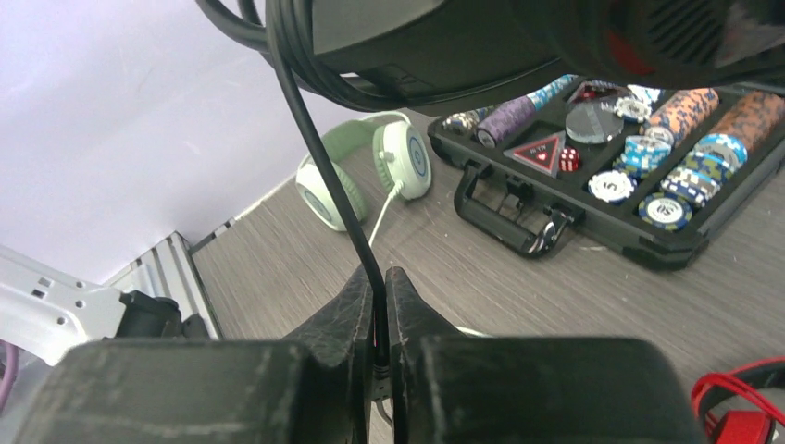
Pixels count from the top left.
Toward the case at pixel x=663, y=250, the red headphones at pixel x=717, y=383 must move in the image in this vertical direction: up.
Decreasing the gripper's distance from the red headphones at pixel x=717, y=383 requires a lateral move to the right.
From the case at pixel x=663, y=250, the jaws are off to the left as seen in the photo.
